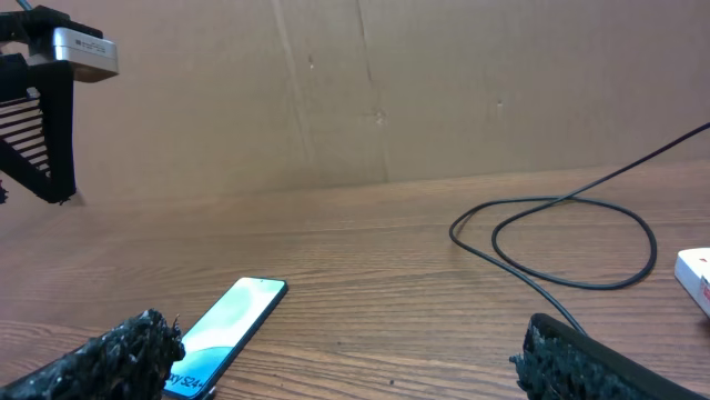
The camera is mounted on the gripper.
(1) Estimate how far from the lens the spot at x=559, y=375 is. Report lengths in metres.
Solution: 0.080 metres.
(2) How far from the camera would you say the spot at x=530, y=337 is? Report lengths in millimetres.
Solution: The depth is 93 millimetres.
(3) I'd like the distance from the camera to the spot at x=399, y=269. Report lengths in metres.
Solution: Depth: 0.417 metres.
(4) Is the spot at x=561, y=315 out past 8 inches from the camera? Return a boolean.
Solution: True
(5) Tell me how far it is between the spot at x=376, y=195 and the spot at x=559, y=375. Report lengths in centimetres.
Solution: I get 53.3 centimetres.
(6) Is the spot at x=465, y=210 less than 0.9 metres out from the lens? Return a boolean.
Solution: True
